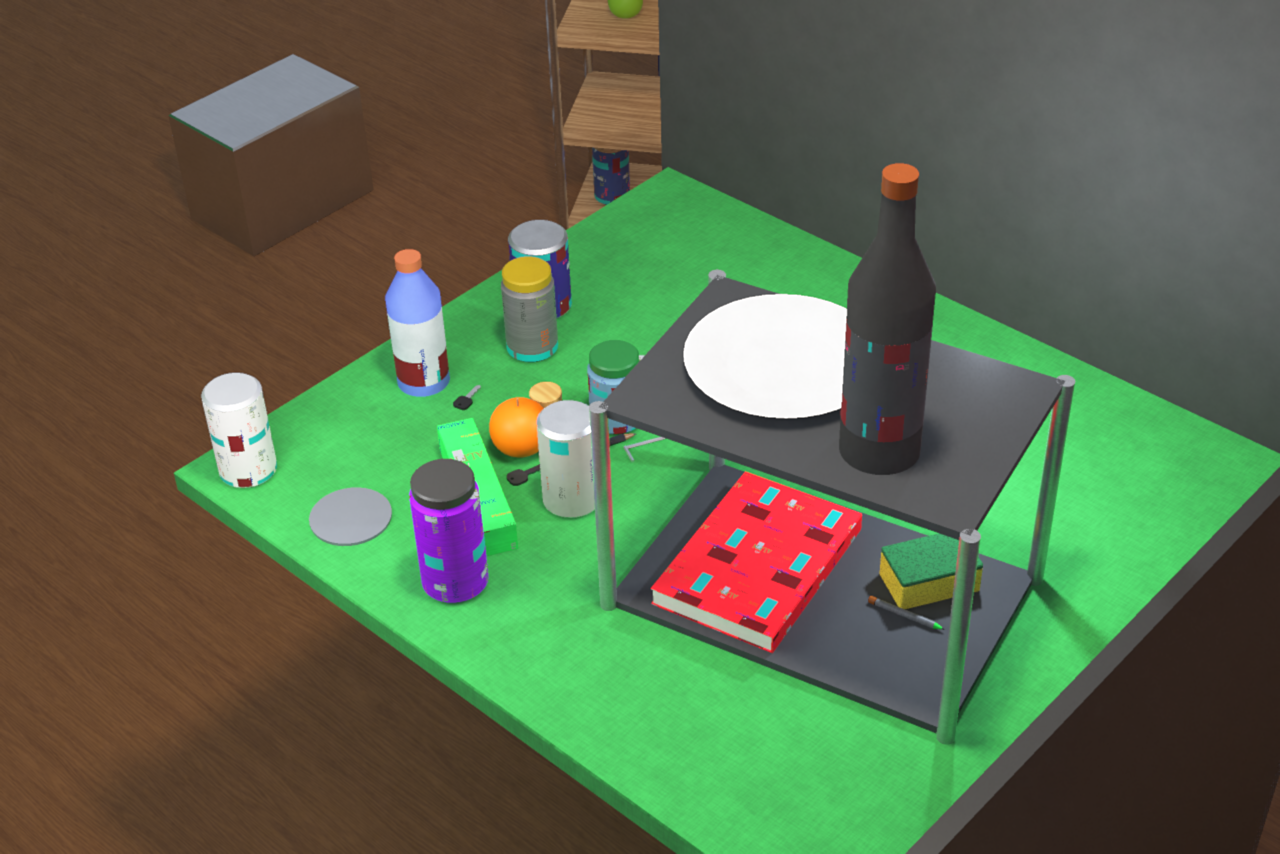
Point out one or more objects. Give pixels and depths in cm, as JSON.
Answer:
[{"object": "coaster", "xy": [350, 516], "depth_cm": 206.6}, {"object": "book", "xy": [757, 561], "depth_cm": 195.4}]

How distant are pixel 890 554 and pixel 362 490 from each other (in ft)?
1.978

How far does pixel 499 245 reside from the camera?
3.967 metres

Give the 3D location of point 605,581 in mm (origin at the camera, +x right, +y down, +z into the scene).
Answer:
(-36, 160, 1922)

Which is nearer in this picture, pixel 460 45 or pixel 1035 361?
pixel 1035 361

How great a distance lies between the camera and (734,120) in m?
2.463

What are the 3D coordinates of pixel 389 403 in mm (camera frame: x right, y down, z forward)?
(-301, -28, 2223)

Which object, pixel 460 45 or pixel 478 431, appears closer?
pixel 478 431

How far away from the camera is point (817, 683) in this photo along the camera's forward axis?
1.859 meters

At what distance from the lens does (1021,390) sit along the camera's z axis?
5.850ft

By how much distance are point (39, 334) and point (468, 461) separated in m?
1.991

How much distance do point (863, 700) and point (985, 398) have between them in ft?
1.064

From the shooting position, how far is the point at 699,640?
1914 mm

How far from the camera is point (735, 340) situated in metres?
1.846

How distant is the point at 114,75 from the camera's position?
15.001 feet

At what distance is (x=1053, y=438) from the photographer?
1.831 meters

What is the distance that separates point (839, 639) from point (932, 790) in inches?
7.94

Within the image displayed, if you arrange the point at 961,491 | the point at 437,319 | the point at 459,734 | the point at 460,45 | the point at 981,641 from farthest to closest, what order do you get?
the point at 460,45, the point at 459,734, the point at 437,319, the point at 981,641, the point at 961,491
